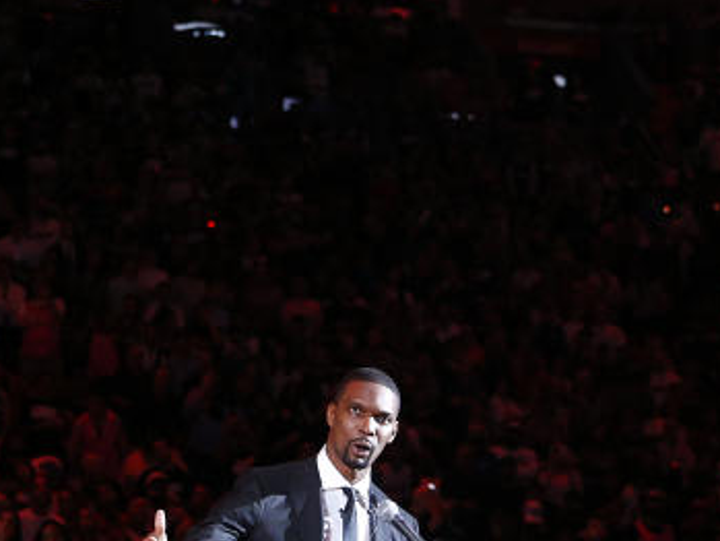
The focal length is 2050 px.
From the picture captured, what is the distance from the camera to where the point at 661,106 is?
83.7 ft

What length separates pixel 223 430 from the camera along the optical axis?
16055mm

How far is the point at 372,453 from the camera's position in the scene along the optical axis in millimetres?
5238

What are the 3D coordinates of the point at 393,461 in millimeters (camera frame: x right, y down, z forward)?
(252, 1477, 15961)

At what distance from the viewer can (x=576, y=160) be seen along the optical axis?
76.6 feet

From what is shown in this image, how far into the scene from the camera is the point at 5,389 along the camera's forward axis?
599 inches

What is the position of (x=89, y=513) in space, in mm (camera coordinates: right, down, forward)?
(-1750, 1570, 13236)

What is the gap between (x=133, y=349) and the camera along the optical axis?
54.6 feet

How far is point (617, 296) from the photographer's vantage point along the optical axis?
2050 cm

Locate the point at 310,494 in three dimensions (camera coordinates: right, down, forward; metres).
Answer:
(-0.13, 0.59, 5.45)

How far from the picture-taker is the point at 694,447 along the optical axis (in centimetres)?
1807

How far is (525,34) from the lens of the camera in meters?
30.9

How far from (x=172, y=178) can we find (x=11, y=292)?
141 inches
